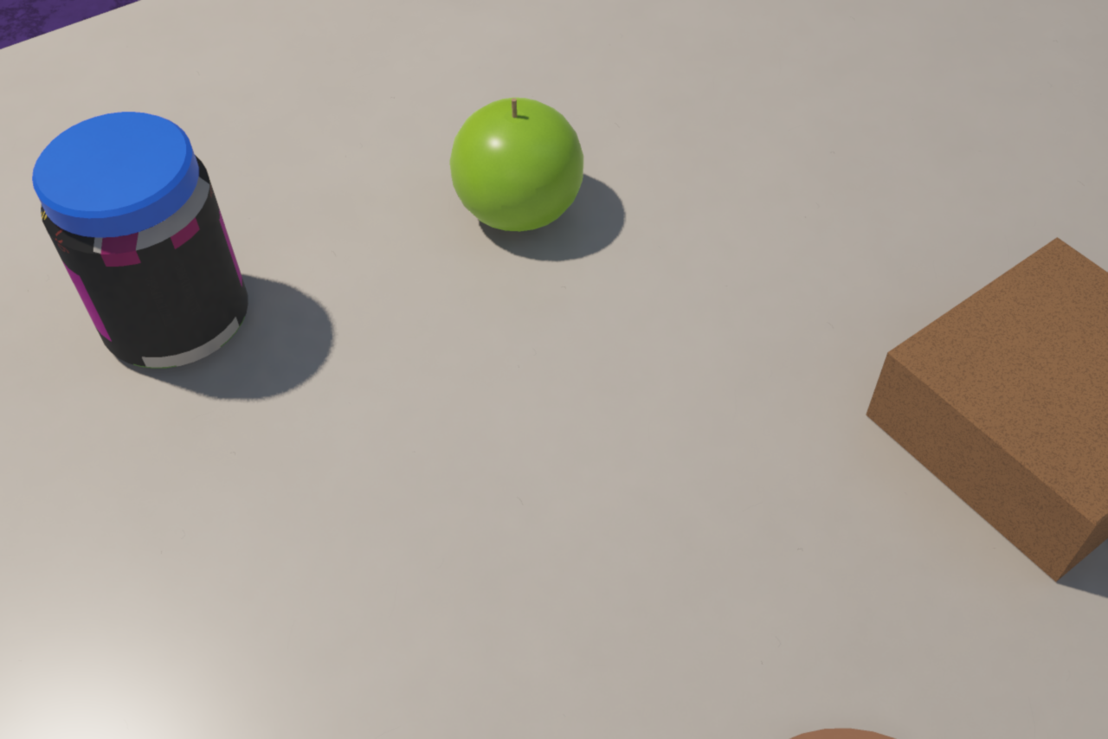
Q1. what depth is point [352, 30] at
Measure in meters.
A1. 0.706 metres.

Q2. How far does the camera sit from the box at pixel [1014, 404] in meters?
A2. 0.469 metres.

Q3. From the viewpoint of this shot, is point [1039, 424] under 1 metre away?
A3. Yep.

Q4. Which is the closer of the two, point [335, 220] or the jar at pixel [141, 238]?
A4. The jar at pixel [141, 238].

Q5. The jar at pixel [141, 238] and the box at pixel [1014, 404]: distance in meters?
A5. 0.366 metres.

